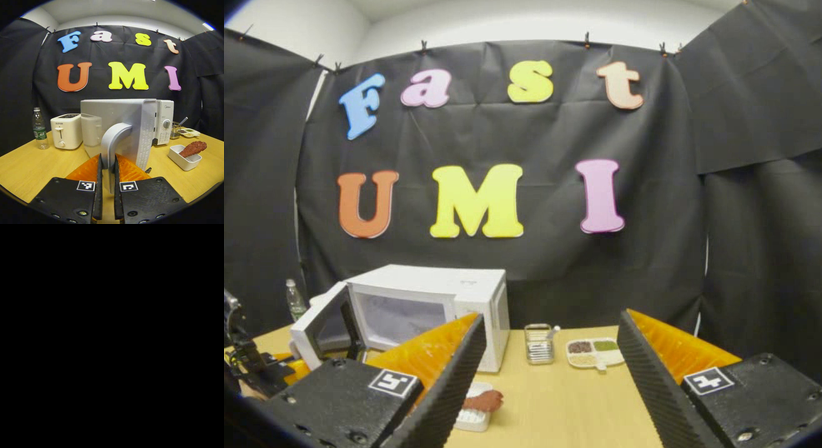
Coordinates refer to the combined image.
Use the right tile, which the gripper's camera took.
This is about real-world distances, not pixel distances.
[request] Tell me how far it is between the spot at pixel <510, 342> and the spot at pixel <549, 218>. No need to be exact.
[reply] 51 cm.
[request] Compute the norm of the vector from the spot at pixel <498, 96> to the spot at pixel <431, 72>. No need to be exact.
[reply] 35 cm.
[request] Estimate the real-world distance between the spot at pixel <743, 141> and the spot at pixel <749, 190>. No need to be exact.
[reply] 19 cm.
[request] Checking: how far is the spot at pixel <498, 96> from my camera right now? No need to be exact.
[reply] 100 cm.
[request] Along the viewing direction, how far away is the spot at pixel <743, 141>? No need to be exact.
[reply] 61 cm.
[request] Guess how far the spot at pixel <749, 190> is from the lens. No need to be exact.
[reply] 62 cm.
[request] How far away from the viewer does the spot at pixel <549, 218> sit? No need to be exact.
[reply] 96 cm.
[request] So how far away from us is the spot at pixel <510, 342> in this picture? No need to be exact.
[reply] 78 cm.
